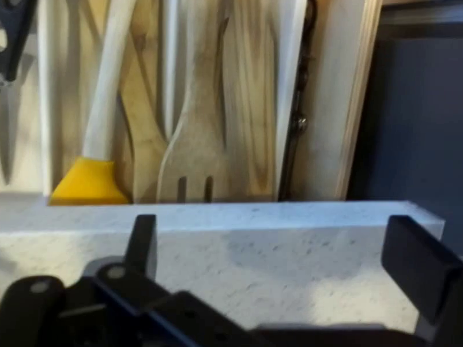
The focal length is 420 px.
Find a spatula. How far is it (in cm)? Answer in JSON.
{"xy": [248, 65], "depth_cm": 34.0}
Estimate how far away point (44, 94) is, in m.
0.303
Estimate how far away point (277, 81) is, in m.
0.346
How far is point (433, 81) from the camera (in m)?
0.282
